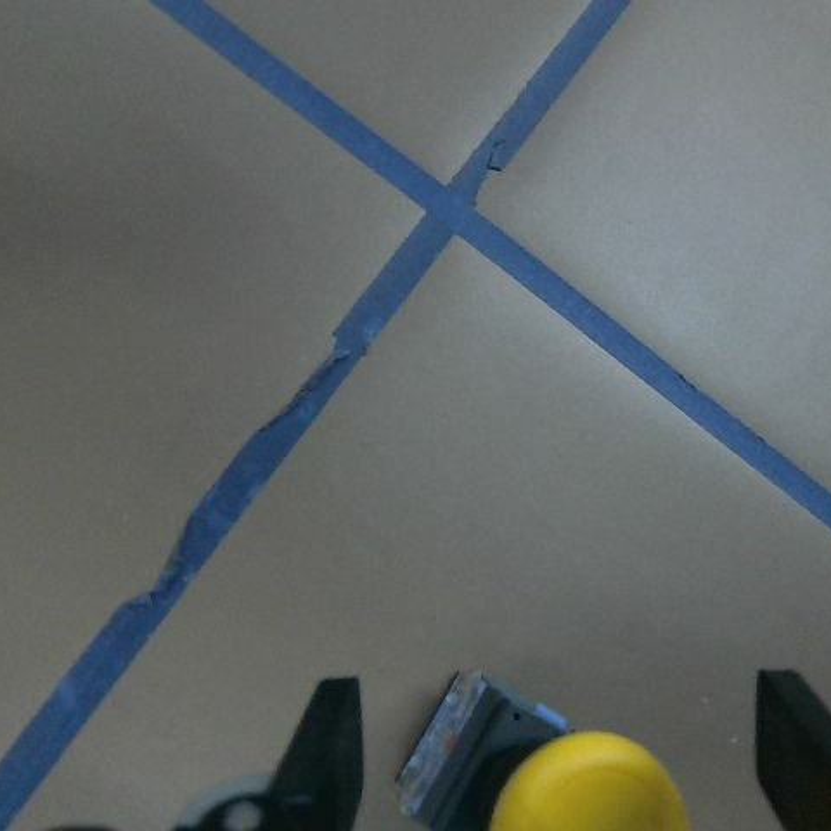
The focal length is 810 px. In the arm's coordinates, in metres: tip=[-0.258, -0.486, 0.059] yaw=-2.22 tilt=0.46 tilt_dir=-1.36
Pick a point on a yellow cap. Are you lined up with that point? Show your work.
Yellow cap: pixel (586, 779)
Going straight down, the gripper lands at: (487, 685)
Error right in the picture ≈ 0.001 m
Error up in the picture ≈ -0.012 m
Picture right, in the arm's axes = (cos(yaw), sin(yaw)) = (cos(-2.22), sin(-2.22)) = (-0.605, -0.797)
Picture up, in the arm's axes = (-sin(yaw), cos(yaw)) = (0.797, -0.605)
Move = error right × picture right + error up × picture up = 0.001 × (-0.605, -0.797) + (-0.012) × (0.797, -0.605) = (-0.010, 0.006) m
Goal = tip + move = (-0.258, -0.486) + (-0.010, 0.006) = (-0.268, -0.480) m
Length of the move = √((-0.010)² + 0.006²) = 0.012 m
Lined up (within 0.02 m)? 0.012 < 0.02, so yes
